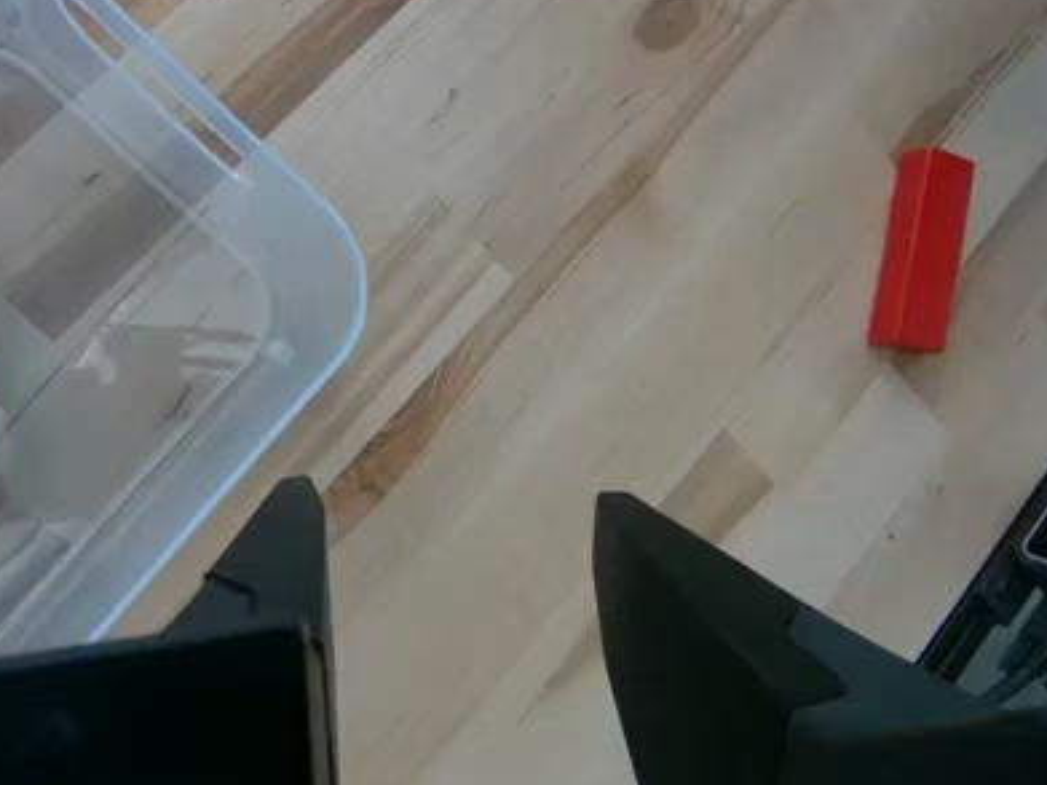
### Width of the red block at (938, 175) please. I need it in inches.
My estimate is 1.1 in.

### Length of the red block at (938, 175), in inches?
Maybe 3.0 in.

